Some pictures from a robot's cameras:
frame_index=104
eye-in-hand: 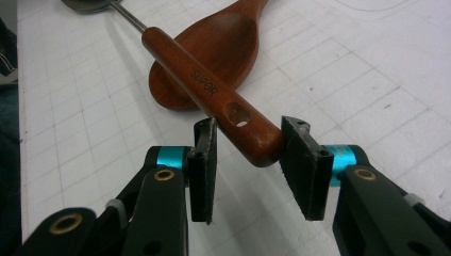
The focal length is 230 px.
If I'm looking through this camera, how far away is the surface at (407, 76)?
5.7 inches

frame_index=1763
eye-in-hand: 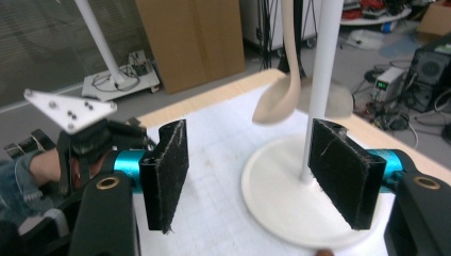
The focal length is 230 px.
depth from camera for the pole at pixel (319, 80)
9.9 inches

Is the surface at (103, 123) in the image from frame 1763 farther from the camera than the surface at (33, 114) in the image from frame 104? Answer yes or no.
yes

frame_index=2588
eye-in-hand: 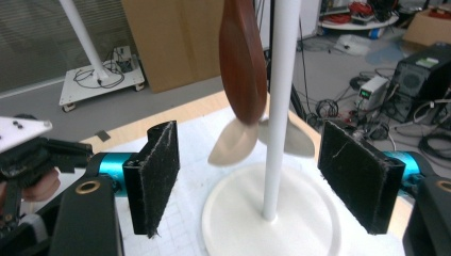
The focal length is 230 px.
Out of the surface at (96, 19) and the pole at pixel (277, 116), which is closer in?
the pole at pixel (277, 116)

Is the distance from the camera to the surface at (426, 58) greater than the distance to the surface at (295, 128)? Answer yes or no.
yes

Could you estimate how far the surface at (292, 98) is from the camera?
56.8 inches

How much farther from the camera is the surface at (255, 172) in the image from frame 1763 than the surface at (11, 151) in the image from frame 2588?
4.5 inches

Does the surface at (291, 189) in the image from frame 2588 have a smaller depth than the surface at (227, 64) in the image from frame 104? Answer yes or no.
no

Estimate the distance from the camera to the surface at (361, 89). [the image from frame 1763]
65.1 inches

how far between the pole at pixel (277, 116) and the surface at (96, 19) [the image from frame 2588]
93.1 inches

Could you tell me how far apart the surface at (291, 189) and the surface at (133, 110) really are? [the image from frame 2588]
62.9 inches

